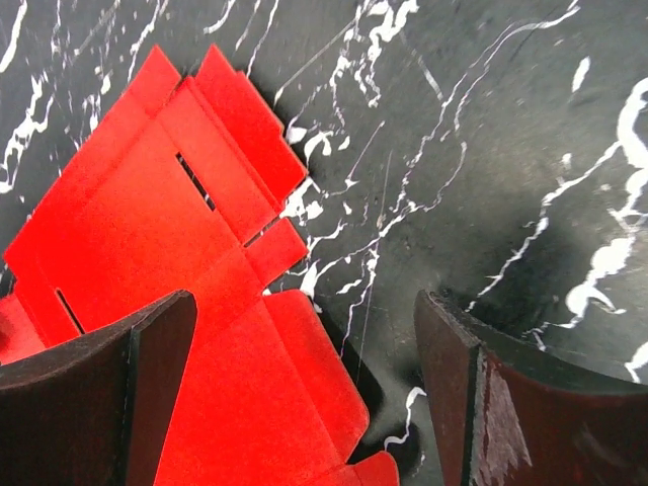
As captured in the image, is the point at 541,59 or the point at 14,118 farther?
the point at 14,118

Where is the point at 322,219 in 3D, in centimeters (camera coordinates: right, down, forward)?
(-0.1, -1.0, 18.7)

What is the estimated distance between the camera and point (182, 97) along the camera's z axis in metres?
0.214

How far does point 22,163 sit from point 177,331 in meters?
0.222

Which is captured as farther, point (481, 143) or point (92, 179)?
point (92, 179)

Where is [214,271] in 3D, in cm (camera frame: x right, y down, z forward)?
(-5.3, 1.4, 21.1)

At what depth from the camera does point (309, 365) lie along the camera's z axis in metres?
0.191

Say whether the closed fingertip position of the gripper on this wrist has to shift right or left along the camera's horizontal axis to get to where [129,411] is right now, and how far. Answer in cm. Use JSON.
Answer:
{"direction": "left", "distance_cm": 3.6}

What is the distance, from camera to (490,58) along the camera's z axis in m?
0.155

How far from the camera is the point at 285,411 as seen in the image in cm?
19.6

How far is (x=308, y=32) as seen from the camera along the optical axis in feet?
0.607

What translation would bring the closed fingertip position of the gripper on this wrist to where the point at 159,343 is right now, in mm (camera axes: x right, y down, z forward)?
(-36, 7, -34)

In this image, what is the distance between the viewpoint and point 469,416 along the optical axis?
9.4 cm

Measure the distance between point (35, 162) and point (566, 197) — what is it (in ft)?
0.955

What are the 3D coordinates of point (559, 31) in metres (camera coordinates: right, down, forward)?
(0.078, -0.070, 0.145)

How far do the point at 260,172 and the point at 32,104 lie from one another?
176 mm

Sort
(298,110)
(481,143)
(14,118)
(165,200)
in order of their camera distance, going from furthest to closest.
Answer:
(14,118) → (165,200) → (298,110) → (481,143)

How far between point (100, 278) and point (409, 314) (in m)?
0.176

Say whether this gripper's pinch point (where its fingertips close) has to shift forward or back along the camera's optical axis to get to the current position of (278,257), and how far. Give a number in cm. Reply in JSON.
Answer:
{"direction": "forward", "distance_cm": 4.7}

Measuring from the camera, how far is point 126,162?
23.3 cm

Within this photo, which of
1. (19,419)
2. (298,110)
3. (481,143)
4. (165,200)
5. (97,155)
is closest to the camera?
(19,419)

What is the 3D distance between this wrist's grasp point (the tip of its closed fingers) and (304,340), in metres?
0.049

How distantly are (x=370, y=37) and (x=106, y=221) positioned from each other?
169 mm

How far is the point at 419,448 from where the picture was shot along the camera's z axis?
6.81 inches

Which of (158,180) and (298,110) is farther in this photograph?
(158,180)

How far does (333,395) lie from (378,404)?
1.9 centimetres

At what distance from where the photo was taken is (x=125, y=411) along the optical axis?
0.313 ft
